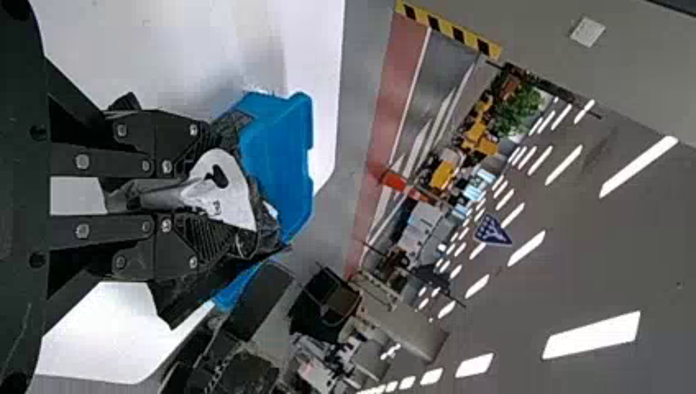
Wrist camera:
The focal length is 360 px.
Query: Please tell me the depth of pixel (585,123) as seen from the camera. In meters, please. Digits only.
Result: 7.074
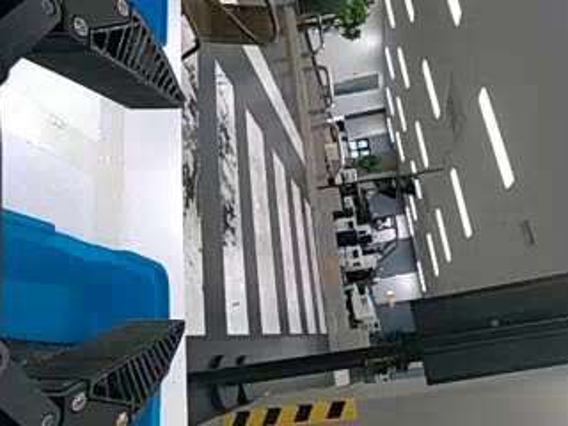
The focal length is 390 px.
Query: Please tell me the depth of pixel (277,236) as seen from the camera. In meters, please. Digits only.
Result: 4.319
